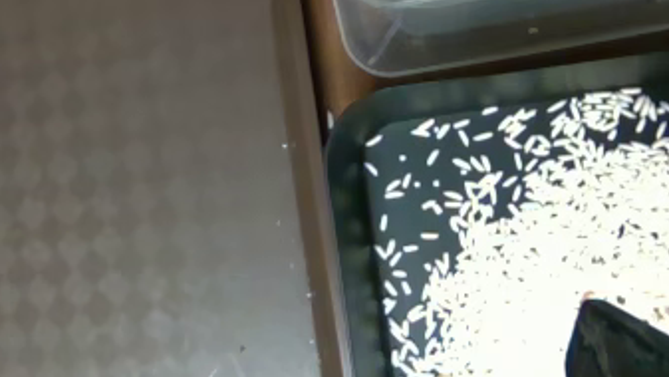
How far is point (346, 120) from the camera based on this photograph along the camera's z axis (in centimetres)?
24.7

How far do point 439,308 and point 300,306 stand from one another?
0.052m

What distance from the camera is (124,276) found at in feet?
0.868

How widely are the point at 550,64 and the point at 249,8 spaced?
11.5 centimetres

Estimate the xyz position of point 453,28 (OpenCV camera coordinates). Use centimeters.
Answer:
(4.3, -5.9, 23.9)

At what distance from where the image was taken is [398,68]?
0.806 ft

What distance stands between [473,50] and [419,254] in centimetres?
7.8

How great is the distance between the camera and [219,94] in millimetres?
255

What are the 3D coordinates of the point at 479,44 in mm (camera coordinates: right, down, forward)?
(52, -53, 241)

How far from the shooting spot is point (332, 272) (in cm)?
25.1

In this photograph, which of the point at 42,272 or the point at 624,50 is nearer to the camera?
the point at 624,50

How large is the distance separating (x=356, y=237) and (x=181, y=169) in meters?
0.075

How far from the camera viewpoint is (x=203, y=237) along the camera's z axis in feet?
0.852

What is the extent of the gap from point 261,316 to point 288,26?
0.376ft

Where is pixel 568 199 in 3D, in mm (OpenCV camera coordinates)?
(82, 3, 243)

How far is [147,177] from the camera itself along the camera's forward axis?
261 mm

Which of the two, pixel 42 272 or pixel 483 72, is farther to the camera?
pixel 42 272

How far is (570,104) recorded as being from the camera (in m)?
0.242

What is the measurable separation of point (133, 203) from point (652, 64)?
201 mm

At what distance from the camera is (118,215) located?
26.3cm

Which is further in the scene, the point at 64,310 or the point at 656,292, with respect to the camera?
the point at 64,310
